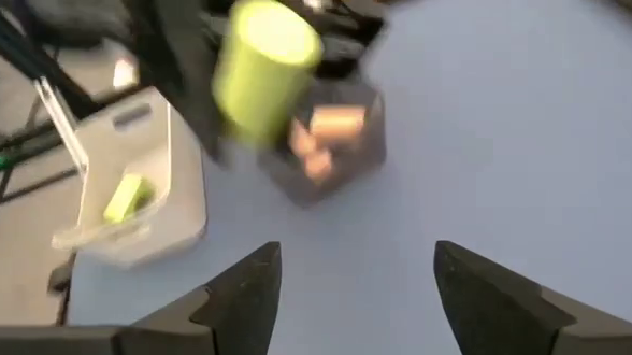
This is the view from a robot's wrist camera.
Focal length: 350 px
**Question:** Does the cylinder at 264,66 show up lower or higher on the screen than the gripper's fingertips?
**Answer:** higher

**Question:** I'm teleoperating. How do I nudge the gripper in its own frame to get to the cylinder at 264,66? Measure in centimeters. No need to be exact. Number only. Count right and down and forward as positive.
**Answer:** (-3, -6, 4)

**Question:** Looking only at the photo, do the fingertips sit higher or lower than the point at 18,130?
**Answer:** lower

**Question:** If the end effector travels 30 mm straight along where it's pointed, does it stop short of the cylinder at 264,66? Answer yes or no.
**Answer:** yes

